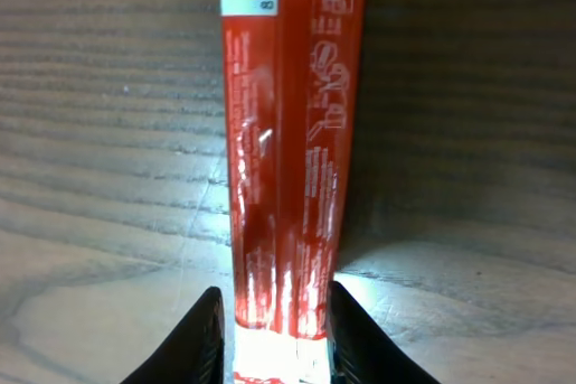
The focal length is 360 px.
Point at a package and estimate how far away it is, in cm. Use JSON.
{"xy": [290, 21], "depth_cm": 7.0}
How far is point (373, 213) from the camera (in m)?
0.10
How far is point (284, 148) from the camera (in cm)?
7.9
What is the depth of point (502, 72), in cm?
7.8
